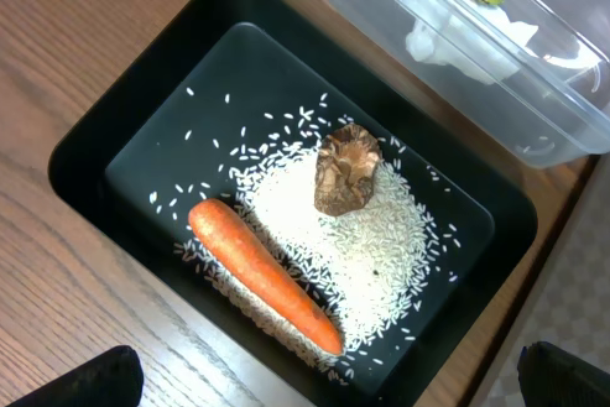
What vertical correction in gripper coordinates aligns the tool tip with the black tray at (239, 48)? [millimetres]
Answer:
58 millimeters up
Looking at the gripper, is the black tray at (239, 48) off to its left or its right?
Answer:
left
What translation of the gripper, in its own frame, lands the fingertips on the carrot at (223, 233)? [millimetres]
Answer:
68 millimeters left, 44 millimeters down and 153 millimeters forward
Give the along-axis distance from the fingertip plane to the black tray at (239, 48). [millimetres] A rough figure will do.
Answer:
251 millimeters
